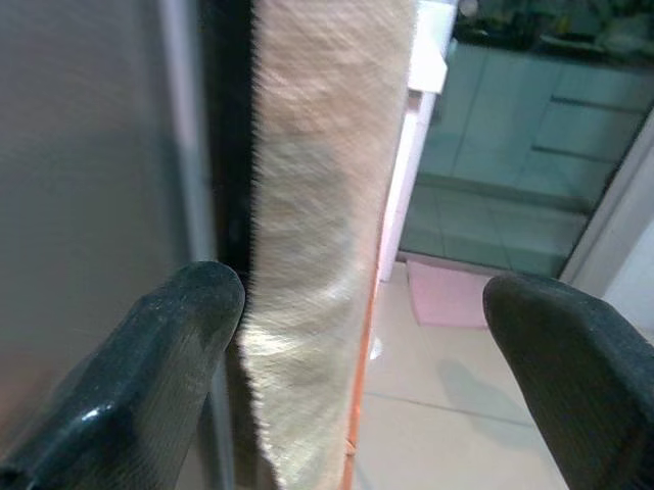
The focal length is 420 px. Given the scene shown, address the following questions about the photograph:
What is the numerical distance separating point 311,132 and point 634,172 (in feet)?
4.344

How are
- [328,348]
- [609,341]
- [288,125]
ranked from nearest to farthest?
[609,341] → [288,125] → [328,348]

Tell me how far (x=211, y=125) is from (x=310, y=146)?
2.3 cm

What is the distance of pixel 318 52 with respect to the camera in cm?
8.3

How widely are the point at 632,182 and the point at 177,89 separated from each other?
1.344 metres

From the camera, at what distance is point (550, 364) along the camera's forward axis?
3.01 inches

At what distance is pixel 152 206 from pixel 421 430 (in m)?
0.960

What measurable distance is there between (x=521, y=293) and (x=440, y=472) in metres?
0.942

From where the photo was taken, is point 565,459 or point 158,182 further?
point 158,182

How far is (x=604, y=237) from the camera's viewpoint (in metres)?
1.206

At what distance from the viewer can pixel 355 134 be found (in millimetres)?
99

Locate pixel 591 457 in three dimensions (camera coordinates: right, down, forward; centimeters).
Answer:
(4.1, 3.3, 6.6)

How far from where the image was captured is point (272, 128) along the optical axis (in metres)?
0.089

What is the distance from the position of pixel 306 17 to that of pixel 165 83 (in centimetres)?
3.5

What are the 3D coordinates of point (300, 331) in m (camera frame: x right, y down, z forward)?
(-0.008, 0.024, 0.121)

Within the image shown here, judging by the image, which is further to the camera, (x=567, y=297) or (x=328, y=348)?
(x=328, y=348)

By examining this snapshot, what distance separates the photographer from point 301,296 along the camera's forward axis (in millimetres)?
116

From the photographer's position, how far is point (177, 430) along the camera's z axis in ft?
0.231

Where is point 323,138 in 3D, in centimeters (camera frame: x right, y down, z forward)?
(-0.1, -2.4, 9.3)

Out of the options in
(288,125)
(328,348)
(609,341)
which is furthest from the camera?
(328,348)

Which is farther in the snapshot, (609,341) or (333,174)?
(333,174)

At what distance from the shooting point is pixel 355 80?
0.091 meters

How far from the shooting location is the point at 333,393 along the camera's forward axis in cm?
14.2
